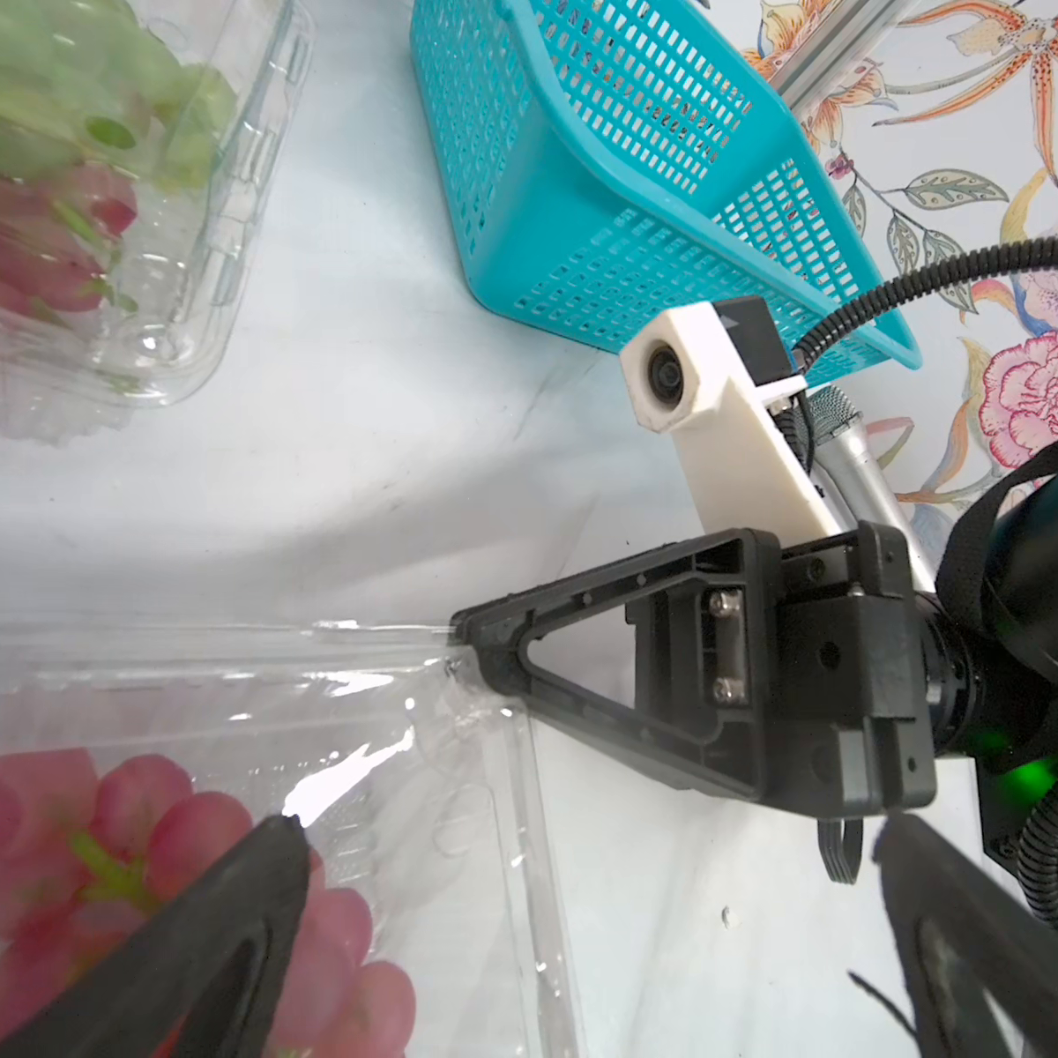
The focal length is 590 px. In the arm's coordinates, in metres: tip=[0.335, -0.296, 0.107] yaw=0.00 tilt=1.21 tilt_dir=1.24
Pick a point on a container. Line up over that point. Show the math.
Container: pixel (17, 160)
Spot straight below the gripper: (357, 897)
Gap right in the image ≈ -0.123 m
Gap up in the image ≈ 0.117 m
Image right, in the arm's axes = (cos(yaw), sin(yaw)) = (cos(0.00), sin(0.00)) = (1.000, 0.000)
Image up, in the arm's axes = (-sin(yaw), cos(yaw)) = (0.000, 1.000)
Move = gap right × image right + gap up × image up = -0.123 × (1.000, 0.000) + 0.117 × (0.000, 1.000) = (-0.123, 0.117) m
New position = tip + move = (0.335, -0.296) + (-0.123, 0.117) = (0.212, -0.179) m
Length of the move = √((-0.123)² + 0.117²) = 0.170 m
Lined up before moving (within 0.02 m)? 0.170 ≥ 0.02, so no
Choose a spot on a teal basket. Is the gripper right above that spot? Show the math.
Teal basket: pixel (640, 192)
Spot straight below the gripper: (357, 897)
Gap right in the image ≈ 0.014 m
Gap up in the image ≈ 0.193 m
Image right, in the arm's axes = (cos(yaw), sin(yaw)) = (cos(0.00), sin(0.00)) = (1.000, 0.000)
Image up, in the arm's axes = (-sin(yaw), cos(yaw)) = (0.000, 1.000)
Move = gap right × image right + gap up × image up = 0.014 × (1.000, 0.000) + 0.193 × (0.000, 1.000) = (0.014, 0.193) m
New position = tip + move = (0.335, -0.296) + (0.014, 0.193) = (0.349, -0.103) m
Length of the move = √(0.014² + 0.193²) = 0.194 m
Lined up (within 0.02 m)? 0.194 ≥ 0.02, so no
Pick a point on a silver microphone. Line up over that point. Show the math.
Silver microphone: pixel (845, 460)
Spot straight below the gripper: (357, 897)
Gap right in the image ≈ 0.308 m
Gap up in the image ≈ 0.286 m
Image right, in the arm's axes = (cos(yaw), sin(yaw)) = (cos(0.00), sin(0.00)) = (1.000, 0.000)
Image up, in the arm's axes = (-sin(yaw), cos(yaw)) = (0.000, 1.000)
Move = gap right × image right + gap up × image up = 0.308 × (1.000, 0.000) + 0.286 × (0.000, 1.000) = (0.308, 0.286) m
New position = tip + move = (0.335, -0.296) + (0.308, 0.286) = (0.643, -0.010) m
Length of the move = √(0.308² + 0.286²) = 0.420 m
Lined up before moving (within 0.02 m)? 0.420 ≥ 0.02, so no
